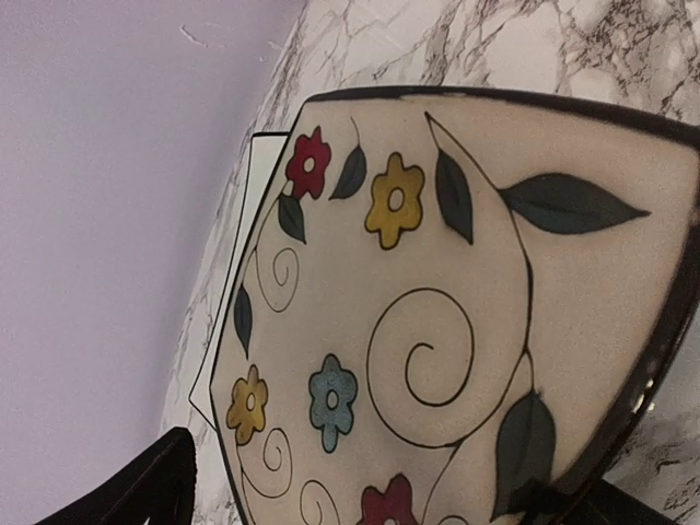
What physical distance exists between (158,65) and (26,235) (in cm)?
20.9

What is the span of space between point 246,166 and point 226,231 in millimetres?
61

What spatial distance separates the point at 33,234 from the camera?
28.3 cm

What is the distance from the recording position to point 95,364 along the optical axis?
367 mm

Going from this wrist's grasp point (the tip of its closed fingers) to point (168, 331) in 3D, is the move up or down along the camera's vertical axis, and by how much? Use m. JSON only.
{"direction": "down", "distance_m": 0.032}

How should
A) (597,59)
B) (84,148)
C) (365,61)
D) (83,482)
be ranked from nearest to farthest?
1. (597,59)
2. (365,61)
3. (84,148)
4. (83,482)

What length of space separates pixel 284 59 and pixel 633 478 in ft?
1.233

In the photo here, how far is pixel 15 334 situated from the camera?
0.980 feet

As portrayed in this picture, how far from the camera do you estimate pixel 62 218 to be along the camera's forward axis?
29.6cm

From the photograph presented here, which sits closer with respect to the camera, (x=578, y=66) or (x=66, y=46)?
(x=578, y=66)

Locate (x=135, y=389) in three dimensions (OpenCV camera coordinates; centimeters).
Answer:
(-25.9, 16.3, 40.7)

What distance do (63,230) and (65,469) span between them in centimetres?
36.3

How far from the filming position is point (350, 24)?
0.801 feet

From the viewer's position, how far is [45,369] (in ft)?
1.086

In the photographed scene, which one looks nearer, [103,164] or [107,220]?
[103,164]

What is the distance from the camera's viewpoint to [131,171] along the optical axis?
320 mm

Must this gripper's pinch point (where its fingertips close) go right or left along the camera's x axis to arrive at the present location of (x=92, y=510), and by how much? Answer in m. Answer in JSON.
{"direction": "left", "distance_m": 0.050}

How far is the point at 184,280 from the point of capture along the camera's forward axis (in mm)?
392

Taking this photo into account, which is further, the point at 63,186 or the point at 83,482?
the point at 83,482

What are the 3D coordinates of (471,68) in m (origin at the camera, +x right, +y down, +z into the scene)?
(0.063, -0.092, 0.157)

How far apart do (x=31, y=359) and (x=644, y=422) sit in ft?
1.662

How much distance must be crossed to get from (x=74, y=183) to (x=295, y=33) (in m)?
0.254

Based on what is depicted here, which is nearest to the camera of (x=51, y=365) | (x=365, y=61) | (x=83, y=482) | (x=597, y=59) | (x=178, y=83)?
(x=597, y=59)

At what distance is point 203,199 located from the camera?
0.373 metres

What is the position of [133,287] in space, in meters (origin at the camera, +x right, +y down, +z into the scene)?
(-0.223, 0.029, 0.365)

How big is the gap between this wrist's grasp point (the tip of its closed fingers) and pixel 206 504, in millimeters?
294

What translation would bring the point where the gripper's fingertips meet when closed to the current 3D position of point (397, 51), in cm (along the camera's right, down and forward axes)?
(3.2, -17.5, 10.5)
